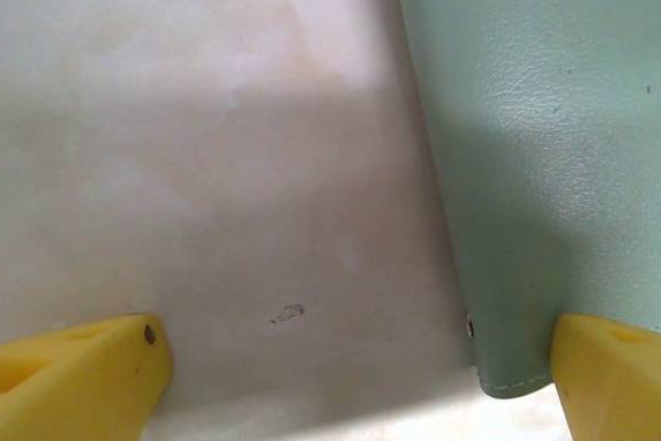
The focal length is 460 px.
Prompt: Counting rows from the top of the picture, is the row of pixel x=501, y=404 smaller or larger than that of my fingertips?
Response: Larger

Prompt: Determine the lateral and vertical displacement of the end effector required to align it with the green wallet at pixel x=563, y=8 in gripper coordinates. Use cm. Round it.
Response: Right 4 cm; up 6 cm

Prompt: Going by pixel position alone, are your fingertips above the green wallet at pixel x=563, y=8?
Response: No

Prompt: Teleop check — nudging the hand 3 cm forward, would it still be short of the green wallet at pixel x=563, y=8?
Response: No

